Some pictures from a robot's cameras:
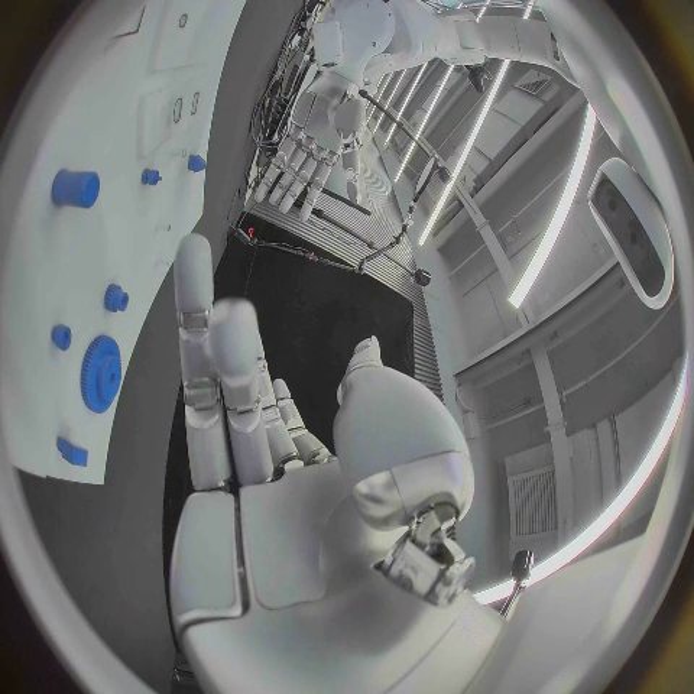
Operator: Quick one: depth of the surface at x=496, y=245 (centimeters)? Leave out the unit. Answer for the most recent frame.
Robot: 183.4
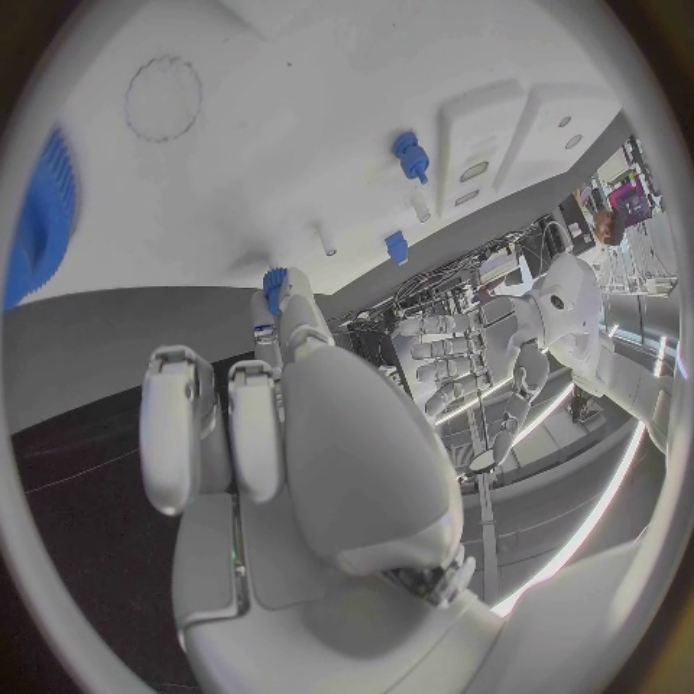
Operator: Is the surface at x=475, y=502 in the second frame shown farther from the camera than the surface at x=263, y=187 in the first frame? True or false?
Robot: true
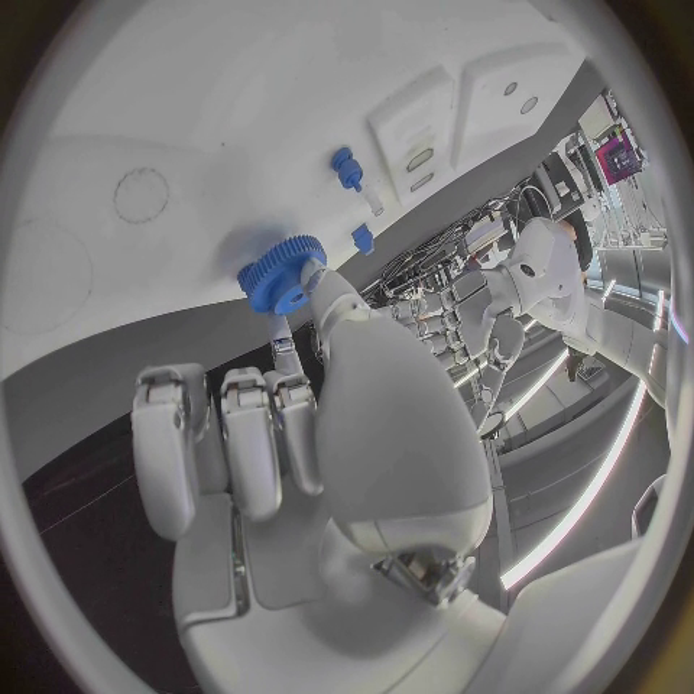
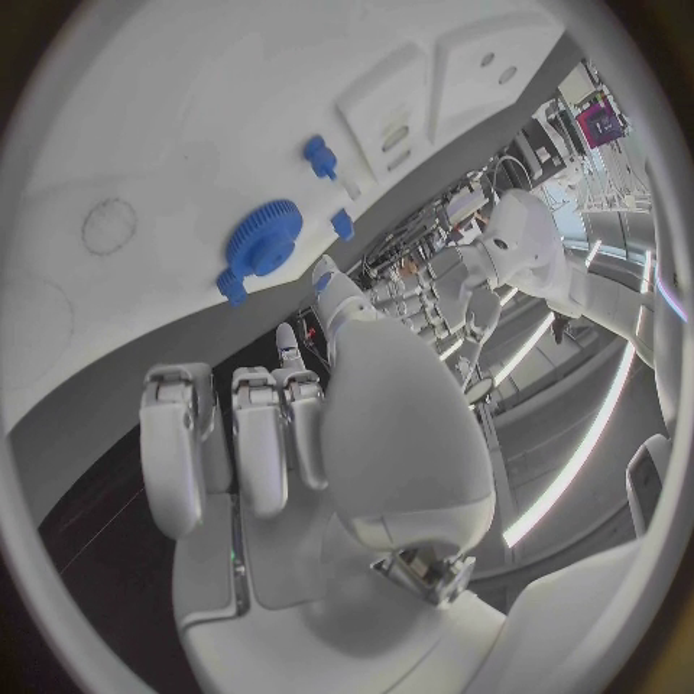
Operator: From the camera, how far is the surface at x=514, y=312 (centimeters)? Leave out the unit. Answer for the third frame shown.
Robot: 18.7
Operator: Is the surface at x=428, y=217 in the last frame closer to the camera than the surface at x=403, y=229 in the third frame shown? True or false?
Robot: false
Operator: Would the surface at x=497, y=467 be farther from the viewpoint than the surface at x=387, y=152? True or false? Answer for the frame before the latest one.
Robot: true
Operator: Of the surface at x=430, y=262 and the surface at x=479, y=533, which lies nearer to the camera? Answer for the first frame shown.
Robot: surface at x=479, y=533
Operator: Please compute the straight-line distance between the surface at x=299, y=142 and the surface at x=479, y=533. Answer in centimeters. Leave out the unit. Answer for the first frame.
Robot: 270.3
